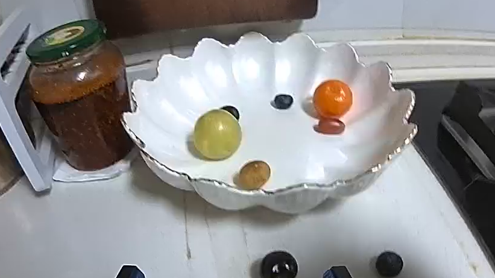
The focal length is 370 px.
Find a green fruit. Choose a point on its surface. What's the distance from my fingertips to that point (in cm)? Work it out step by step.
Where the fingertips would meet: pixel (232, 274), depth ≈ 13.1 cm
Green fruit: pixel (217, 134), depth ≈ 34.6 cm
Forward = object depth − fingertip depth = 34.6 − 13.1 = 21.5 cm
Right of the fingertips ≈ -1.4 cm
Down from the fingertips ≈ -7.5 cm
Distance = √(forward² + right² + down²) = √(21.5² + (-1.4)² + (-7.5)²) = 22.8 cm
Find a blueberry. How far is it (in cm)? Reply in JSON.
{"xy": [389, 265], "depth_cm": 26.3}
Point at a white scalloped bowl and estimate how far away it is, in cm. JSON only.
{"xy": [285, 191], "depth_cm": 24.8}
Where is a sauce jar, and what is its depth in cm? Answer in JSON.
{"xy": [81, 97], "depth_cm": 31.3}
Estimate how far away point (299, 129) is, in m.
0.396
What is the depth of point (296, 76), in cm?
44.8
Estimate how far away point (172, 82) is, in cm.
40.9
